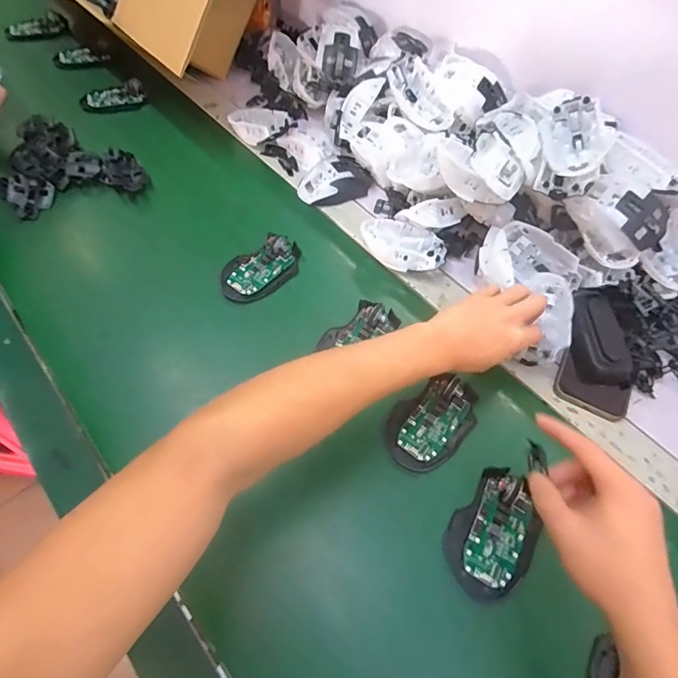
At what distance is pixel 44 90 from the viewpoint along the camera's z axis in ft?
2.795

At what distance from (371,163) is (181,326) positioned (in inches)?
16.58

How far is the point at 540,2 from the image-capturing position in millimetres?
603

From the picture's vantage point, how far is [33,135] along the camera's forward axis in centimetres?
70.8

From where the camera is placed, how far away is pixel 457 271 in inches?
24.23

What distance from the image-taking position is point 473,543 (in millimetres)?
410

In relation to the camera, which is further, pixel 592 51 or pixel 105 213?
pixel 105 213

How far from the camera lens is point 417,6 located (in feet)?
2.366

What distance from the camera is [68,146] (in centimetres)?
69.1

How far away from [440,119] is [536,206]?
0.183 m

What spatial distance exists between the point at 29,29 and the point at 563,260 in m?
1.114

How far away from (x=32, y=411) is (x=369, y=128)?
573mm

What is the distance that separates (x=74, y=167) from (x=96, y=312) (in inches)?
8.89

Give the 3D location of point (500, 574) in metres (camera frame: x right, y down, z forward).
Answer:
(0.142, 0.208, 0.396)

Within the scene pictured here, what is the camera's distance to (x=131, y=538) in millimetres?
230

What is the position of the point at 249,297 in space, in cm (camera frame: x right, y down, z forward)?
(-11.3, -5.2, 56.4)

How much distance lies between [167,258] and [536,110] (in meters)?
0.586

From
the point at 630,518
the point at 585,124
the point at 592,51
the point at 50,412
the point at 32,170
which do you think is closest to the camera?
the point at 630,518

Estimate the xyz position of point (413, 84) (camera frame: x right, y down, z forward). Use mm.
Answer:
(106, -364, 643)

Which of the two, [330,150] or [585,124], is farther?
[330,150]

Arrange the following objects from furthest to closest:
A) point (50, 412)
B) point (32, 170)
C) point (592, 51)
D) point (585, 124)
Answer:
1. point (32, 170)
2. point (592, 51)
3. point (585, 124)
4. point (50, 412)

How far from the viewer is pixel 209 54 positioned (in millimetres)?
715

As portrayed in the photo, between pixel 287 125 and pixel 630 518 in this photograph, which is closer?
pixel 630 518
